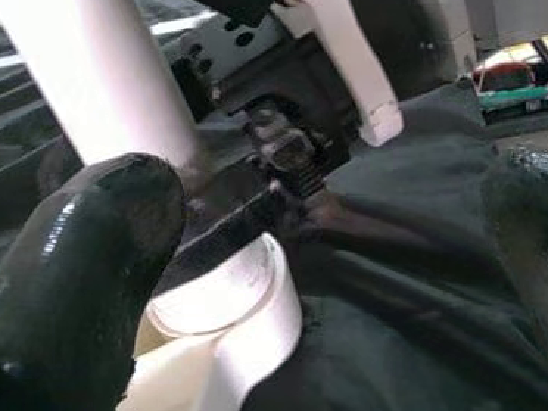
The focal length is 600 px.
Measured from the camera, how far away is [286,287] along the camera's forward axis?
24.6 centimetres

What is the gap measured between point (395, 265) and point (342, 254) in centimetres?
2.6

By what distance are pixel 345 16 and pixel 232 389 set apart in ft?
0.510

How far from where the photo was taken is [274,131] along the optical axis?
0.170m

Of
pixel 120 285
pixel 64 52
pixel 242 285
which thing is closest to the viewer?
pixel 120 285

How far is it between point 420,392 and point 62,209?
0.634ft

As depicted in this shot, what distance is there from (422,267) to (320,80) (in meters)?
0.132

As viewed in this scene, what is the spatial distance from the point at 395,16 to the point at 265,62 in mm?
49

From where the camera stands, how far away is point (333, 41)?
0.536 ft

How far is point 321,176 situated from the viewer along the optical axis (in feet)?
0.605

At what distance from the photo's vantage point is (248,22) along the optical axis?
152mm

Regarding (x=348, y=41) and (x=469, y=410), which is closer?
(x=348, y=41)

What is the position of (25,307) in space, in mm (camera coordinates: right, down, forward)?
(-26, 11, 64)

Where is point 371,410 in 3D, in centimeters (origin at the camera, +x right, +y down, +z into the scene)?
(3.7, 7.7, 23.5)

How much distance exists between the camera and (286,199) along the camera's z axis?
0.586ft

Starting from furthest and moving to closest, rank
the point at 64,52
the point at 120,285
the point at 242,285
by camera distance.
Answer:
the point at 242,285 > the point at 64,52 > the point at 120,285

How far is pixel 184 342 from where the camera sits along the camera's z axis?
23.5 cm

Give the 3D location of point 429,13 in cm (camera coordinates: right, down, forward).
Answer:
(4.9, -6.0, 18.4)

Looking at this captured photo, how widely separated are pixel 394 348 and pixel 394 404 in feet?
0.077

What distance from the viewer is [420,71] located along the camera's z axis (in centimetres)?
19.6

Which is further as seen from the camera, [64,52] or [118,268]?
[64,52]

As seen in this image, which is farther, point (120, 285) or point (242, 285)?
point (242, 285)

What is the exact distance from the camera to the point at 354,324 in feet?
0.863
